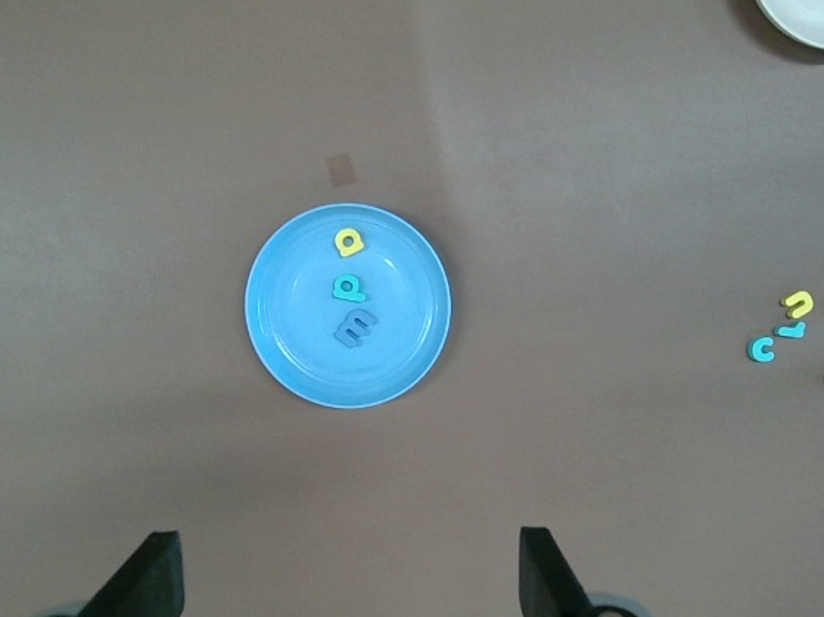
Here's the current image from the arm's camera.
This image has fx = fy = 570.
In the photo, does the blue plate at x=401, y=348 appear to the left of the hand?
No
Along the approach direction, how far is the blue plate at x=401, y=348 past the fingertips? Roughly is fine.
41cm
